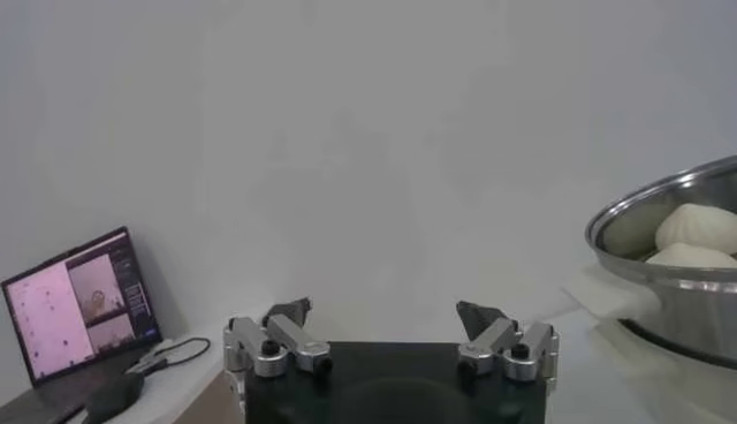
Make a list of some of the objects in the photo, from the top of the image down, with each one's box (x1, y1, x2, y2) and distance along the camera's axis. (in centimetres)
1. metal steamer pot: [586, 156, 737, 369], 26.0 cm
2. white steamed bun: [655, 204, 737, 255], 38.8 cm
3. black laptop: [0, 227, 161, 424], 81.9 cm
4. white steamed bun: [647, 243, 737, 268], 32.0 cm
5. black computer mouse: [85, 373, 145, 424], 50.6 cm

